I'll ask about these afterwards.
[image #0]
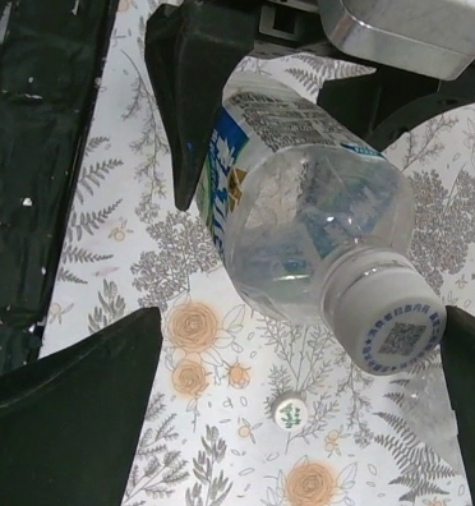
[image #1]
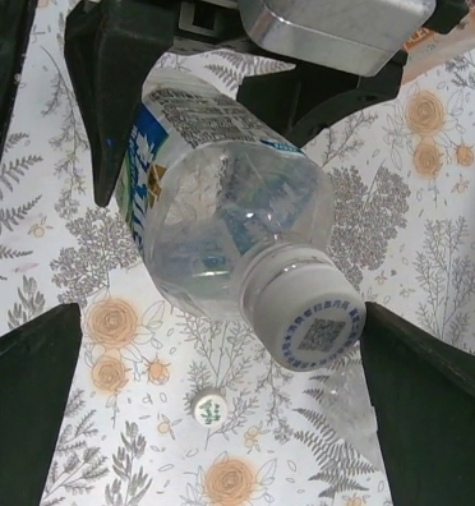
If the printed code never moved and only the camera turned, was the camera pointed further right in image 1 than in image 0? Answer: yes
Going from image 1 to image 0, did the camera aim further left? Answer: yes
